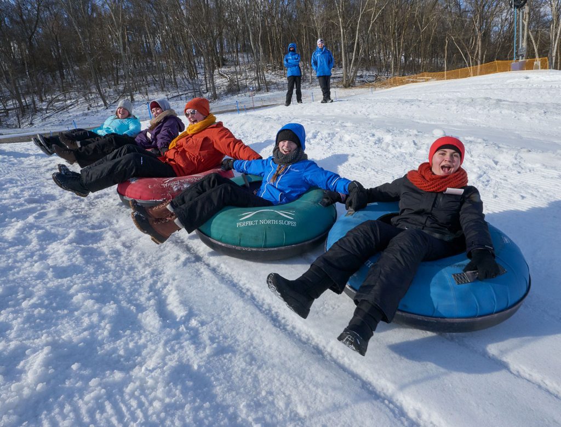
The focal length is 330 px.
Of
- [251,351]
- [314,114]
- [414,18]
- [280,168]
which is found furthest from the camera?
[414,18]

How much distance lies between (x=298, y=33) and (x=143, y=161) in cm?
2621

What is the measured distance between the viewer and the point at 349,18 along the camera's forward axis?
82.2ft

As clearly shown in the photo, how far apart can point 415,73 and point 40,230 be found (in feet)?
98.8

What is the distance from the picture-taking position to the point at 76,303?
215 centimetres

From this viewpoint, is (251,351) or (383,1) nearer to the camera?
(251,351)

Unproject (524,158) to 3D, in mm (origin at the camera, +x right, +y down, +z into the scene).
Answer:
(2962, -668, 4062)

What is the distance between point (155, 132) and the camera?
15.9ft

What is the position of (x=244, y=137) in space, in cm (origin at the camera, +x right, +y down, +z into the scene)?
(-68, -146, 638)

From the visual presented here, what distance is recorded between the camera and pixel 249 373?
1708 millimetres

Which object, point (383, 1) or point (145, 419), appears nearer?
point (145, 419)

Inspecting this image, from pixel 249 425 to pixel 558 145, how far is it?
5.43 m

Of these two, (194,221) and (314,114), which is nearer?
(194,221)

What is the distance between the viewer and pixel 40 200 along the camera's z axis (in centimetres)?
392

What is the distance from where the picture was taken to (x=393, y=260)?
6.05ft

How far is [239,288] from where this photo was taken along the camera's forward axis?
2.40m

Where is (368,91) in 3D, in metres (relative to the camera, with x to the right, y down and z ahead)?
(4.13, -5.75, 15.71)

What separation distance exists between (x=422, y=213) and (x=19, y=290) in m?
2.80

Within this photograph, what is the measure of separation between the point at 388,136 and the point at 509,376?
408 centimetres

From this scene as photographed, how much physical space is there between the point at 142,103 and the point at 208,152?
19.1 meters

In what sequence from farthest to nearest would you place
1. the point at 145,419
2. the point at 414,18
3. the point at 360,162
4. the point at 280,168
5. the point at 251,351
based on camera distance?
the point at 414,18, the point at 360,162, the point at 280,168, the point at 251,351, the point at 145,419

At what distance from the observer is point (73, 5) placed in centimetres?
2114

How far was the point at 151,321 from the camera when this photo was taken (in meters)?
2.04
